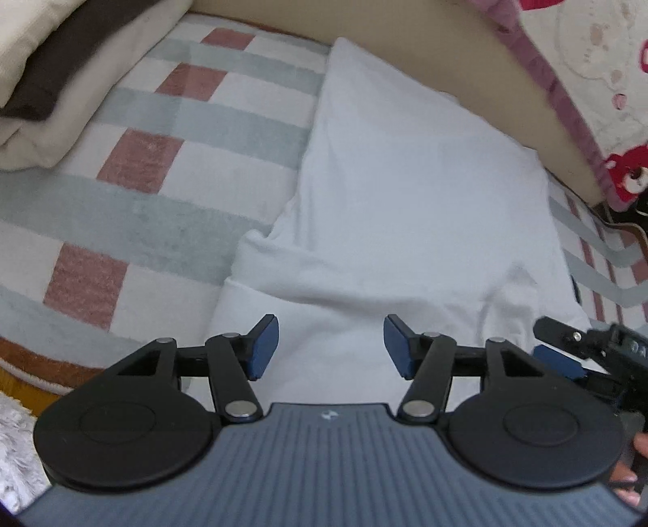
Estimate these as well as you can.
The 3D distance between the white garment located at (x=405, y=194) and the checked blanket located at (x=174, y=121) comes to 0.259m.
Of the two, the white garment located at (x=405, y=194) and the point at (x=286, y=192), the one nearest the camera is the point at (x=286, y=192).
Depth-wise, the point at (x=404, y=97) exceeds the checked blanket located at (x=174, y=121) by 0.147m.
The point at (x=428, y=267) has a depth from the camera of 0.281m.
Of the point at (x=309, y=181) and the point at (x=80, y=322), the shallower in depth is the point at (x=80, y=322).
